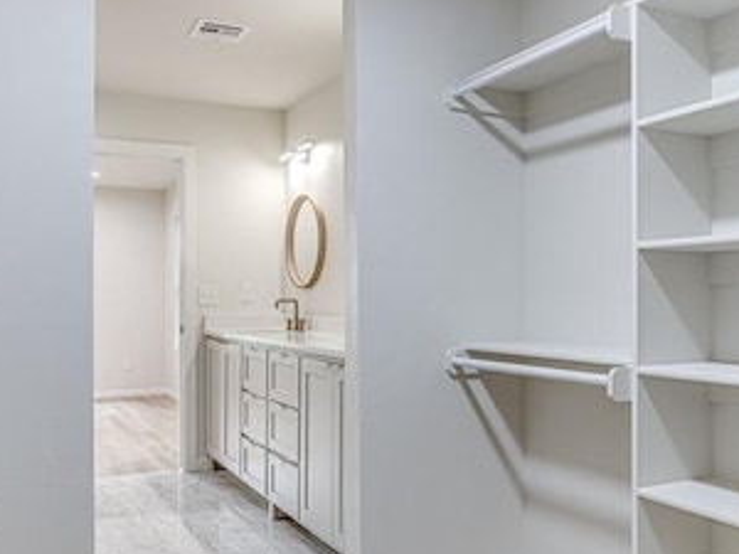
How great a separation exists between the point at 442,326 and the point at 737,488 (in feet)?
3.68

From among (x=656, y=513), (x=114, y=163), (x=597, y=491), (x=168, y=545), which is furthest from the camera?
(x=114, y=163)

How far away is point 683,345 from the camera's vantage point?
2.10 m

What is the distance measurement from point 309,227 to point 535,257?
2.37m

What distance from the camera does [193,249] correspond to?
16.9 ft

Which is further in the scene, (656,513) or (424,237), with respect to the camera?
(424,237)

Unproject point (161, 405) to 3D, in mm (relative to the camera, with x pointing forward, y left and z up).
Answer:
(8119, 2177, -1352)

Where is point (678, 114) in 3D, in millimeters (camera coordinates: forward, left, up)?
(1945, -761, 396)

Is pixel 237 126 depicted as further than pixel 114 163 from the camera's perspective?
No

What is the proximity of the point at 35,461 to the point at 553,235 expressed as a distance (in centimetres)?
185

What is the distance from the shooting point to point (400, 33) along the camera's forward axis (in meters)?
2.80

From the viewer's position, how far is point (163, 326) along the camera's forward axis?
28.9 feet

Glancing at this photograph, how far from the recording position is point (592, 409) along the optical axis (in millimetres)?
2587

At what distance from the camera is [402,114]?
2779 millimetres

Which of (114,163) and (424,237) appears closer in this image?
(424,237)

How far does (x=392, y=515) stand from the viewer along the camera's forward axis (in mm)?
2674

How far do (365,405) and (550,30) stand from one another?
150 centimetres

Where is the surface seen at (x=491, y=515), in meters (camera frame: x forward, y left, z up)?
(2.85, -0.46, -0.89)

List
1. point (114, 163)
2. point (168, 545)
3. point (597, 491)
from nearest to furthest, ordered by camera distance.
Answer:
1. point (597, 491)
2. point (168, 545)
3. point (114, 163)

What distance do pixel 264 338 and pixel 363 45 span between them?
1965 mm

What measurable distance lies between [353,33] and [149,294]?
6547 mm

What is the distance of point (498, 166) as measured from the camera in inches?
115

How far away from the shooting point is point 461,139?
2876 millimetres
